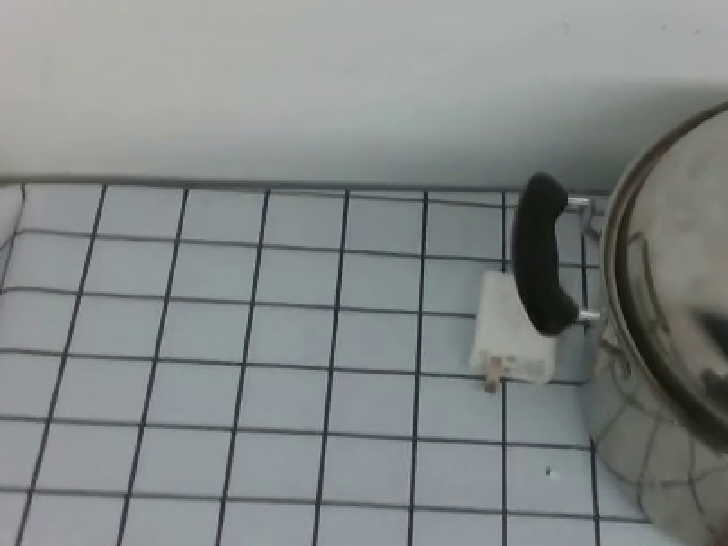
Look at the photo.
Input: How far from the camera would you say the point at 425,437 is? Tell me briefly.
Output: Maybe 58.0 cm.
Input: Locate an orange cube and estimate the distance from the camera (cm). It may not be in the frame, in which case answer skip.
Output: skip
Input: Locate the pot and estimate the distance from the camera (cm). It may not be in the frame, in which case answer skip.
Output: 662,460, 49.8 cm
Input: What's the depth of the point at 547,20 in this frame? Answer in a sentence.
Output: It's about 58.7 cm away.
